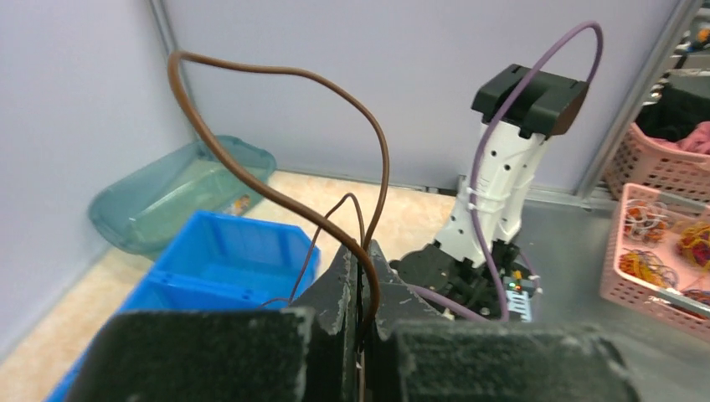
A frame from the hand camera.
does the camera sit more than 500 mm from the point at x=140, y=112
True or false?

True.

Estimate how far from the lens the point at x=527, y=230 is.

~80.3 cm.

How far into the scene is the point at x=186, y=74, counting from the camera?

~90.6 cm.

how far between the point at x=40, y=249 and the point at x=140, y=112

~34.4 cm.

